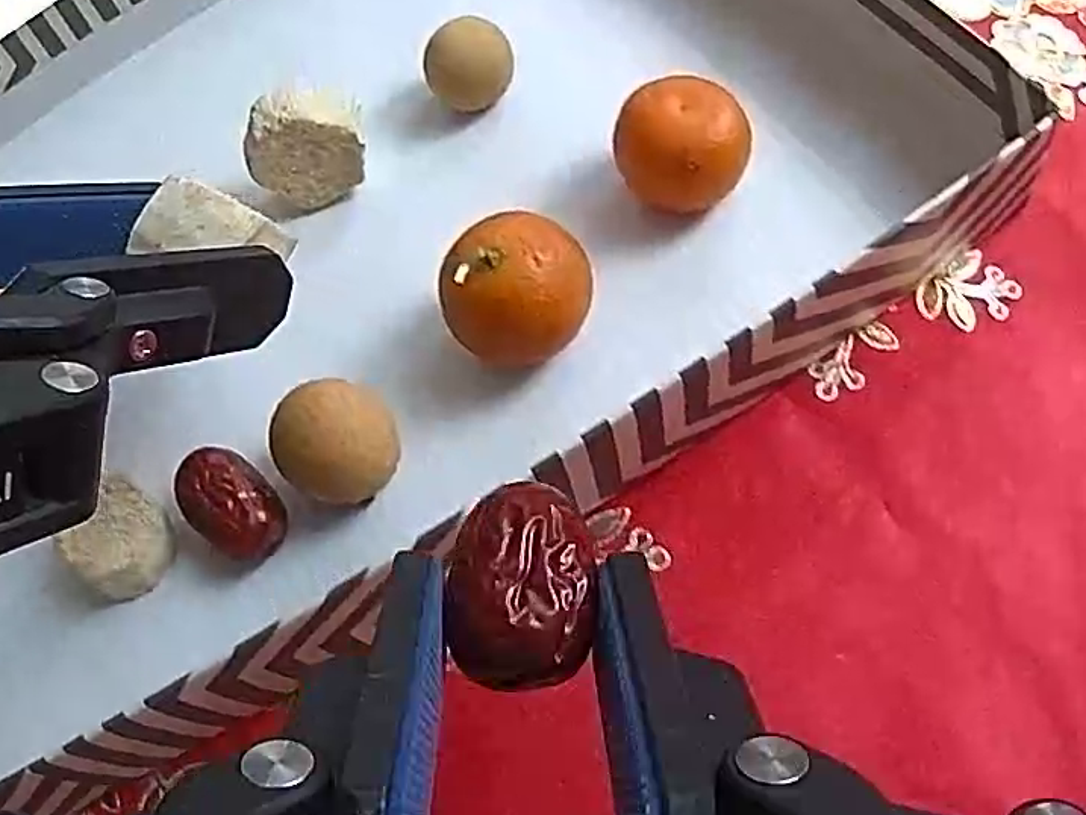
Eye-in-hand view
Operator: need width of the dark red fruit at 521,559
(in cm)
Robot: 1.9 centimetres
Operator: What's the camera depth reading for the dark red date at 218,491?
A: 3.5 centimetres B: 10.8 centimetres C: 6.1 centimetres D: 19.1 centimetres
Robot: D
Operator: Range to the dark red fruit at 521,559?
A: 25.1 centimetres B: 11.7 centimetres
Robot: B
